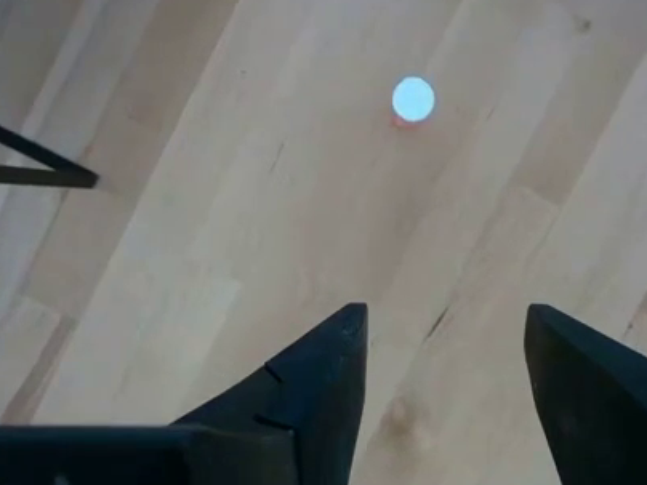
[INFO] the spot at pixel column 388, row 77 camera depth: 38.3 centimeters
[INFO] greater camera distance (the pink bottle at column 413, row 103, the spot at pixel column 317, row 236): The spot at pixel column 317, row 236
